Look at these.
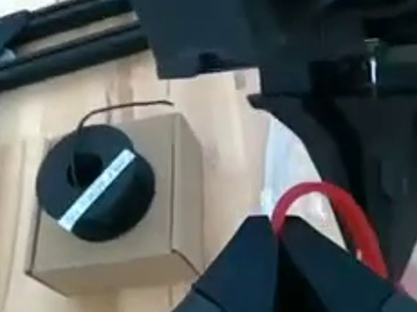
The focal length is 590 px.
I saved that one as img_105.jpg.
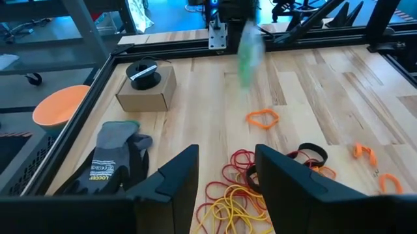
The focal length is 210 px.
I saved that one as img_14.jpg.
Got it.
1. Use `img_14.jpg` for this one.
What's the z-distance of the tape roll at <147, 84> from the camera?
About 0.445 m.
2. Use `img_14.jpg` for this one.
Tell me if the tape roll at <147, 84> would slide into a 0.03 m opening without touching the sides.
Nope.
